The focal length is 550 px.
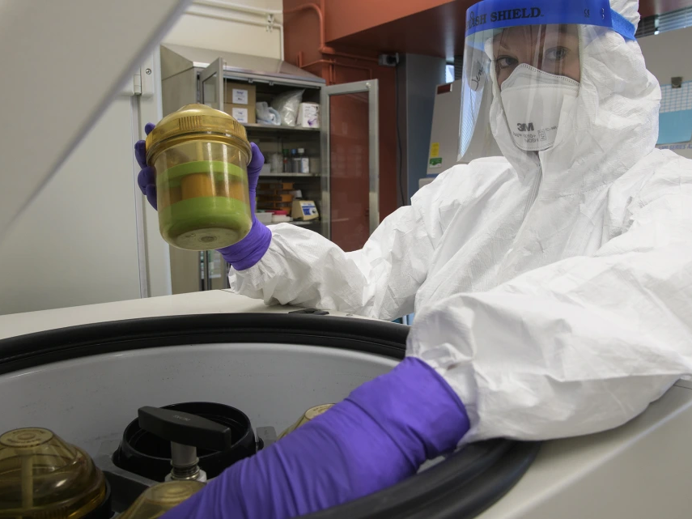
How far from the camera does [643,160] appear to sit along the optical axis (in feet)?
3.06

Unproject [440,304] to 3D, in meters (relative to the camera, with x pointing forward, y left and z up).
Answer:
(0.50, -0.09, -0.04)

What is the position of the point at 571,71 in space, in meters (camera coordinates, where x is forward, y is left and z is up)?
(1.01, -0.41, 0.34)

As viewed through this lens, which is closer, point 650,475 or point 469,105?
point 650,475

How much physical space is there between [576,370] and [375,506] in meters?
0.20

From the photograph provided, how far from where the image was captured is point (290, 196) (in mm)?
3969

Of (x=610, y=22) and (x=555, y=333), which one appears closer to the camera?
(x=555, y=333)

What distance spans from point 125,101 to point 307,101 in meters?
2.86

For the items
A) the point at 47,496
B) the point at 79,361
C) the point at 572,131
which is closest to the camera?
the point at 47,496

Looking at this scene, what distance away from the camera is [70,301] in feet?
3.96

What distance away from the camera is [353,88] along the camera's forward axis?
354 centimetres

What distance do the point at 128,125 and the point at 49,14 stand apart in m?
1.07

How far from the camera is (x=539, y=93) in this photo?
1.02 metres

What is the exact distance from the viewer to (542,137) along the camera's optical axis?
103 centimetres

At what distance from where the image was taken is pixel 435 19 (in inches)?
126

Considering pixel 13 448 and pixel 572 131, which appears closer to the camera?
pixel 13 448

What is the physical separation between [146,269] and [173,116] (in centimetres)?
70

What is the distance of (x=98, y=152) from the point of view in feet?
3.93

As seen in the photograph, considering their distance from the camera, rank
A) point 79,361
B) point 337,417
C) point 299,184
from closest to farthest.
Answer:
1. point 337,417
2. point 79,361
3. point 299,184

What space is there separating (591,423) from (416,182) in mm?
3855

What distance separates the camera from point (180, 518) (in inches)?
17.1

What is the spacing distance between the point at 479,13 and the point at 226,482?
93cm

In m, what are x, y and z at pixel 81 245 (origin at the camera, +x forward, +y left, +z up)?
(1.20, 0.57, 0.03)
